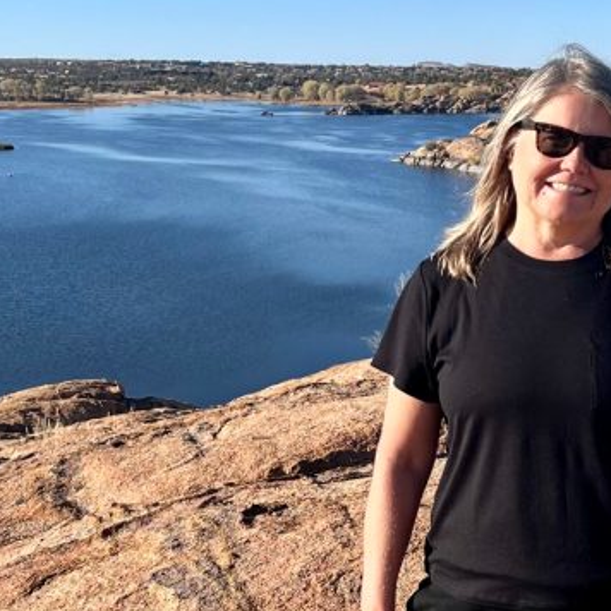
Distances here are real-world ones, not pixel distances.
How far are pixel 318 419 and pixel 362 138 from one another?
7180 cm

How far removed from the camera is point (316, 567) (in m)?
3.27

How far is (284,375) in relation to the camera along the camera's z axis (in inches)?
849

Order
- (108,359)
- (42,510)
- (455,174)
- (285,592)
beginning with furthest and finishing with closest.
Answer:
(455,174)
(108,359)
(42,510)
(285,592)

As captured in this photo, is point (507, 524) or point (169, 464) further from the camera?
point (169, 464)

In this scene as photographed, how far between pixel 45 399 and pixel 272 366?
1553cm

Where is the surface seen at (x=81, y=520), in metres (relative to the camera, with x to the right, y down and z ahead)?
(-0.75, 0.73, 4.02)

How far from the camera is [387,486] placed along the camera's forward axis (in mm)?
2186

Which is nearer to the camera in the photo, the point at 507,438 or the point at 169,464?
the point at 507,438

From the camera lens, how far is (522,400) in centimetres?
195

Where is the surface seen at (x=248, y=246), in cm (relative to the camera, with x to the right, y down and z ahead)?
(-155, -164, 3281)

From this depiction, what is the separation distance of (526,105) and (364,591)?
0.95 meters

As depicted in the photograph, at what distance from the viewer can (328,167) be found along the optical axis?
5506cm

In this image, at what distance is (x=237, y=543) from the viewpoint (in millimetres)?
3455

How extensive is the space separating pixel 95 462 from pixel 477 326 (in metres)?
2.75

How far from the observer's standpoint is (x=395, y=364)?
213cm

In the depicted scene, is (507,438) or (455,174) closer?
(507,438)

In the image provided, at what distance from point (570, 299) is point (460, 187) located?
1739 inches

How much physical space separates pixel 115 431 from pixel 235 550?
172 centimetres

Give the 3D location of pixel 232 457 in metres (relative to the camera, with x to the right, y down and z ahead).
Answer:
(-0.26, 0.55, 4.26)

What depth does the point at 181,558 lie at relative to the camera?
3419mm

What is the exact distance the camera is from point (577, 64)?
2.11 m

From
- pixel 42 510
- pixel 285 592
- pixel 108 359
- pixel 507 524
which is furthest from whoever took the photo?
pixel 108 359
